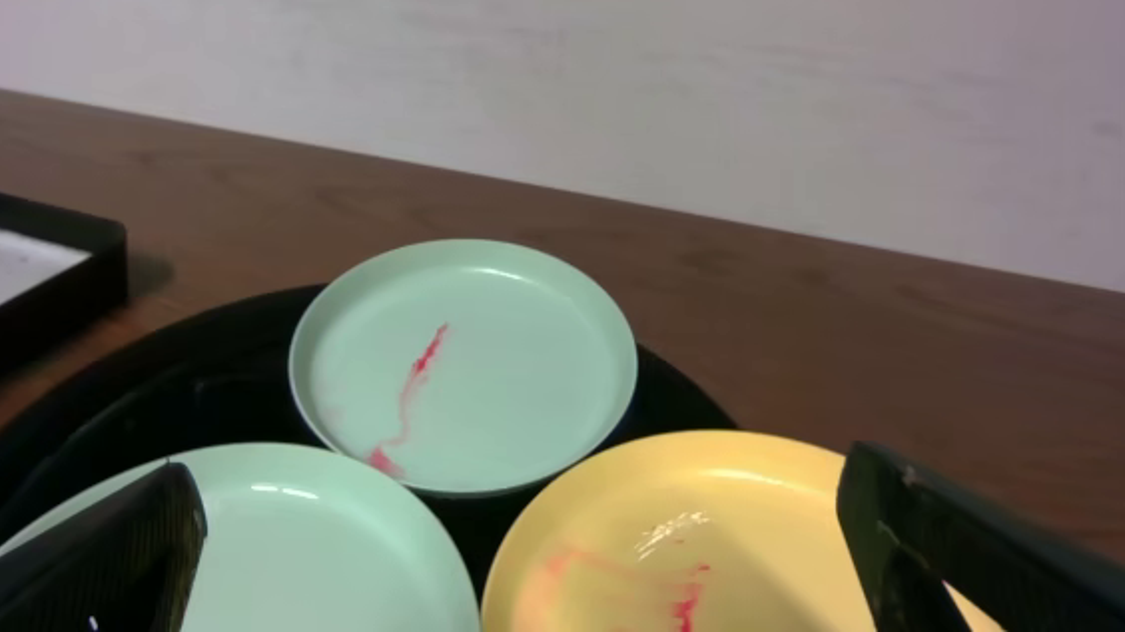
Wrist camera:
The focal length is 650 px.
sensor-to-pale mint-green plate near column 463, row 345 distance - 37cm
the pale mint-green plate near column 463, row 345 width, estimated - 18cm
